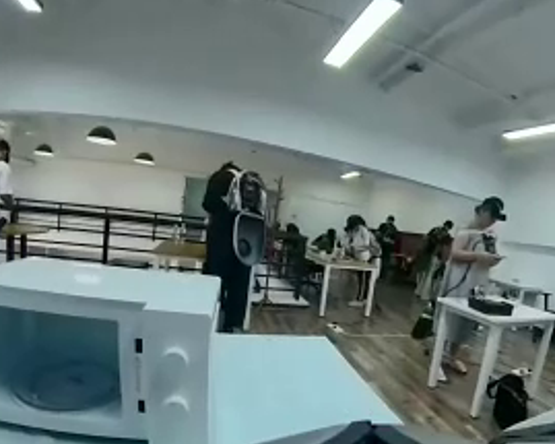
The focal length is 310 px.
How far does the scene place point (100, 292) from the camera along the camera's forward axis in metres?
0.468

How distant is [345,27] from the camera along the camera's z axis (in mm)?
2494

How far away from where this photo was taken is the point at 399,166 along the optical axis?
4588 millimetres

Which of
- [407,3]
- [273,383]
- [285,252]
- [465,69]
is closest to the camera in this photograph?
[273,383]

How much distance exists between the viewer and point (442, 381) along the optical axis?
7.049ft

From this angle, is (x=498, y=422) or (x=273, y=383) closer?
(x=273, y=383)

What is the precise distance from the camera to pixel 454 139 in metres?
4.697

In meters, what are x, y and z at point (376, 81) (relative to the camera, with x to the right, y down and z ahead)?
(1.361, -2.135, 4.383)

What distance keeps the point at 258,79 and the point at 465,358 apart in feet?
13.737

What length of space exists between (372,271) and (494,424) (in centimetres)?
281.7

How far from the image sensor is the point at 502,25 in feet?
7.947

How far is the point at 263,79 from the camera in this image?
411.4cm

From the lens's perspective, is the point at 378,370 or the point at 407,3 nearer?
the point at 378,370

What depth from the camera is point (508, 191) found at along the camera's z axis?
4.873m

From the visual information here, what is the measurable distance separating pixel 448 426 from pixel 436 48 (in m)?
3.932

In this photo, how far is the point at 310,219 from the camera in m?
5.504

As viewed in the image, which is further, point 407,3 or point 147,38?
point 147,38

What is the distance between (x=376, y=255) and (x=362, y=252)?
0.221 meters

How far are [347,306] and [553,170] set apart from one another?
4279 mm

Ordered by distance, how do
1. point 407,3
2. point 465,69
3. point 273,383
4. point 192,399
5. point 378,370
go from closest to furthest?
point 192,399 → point 273,383 → point 378,370 → point 407,3 → point 465,69

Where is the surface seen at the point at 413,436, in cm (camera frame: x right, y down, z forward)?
(4.1, 7.0, 7.9)

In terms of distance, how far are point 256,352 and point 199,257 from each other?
2.346m

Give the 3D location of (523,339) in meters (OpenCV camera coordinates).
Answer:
(3.265, 1.552, 3.126)
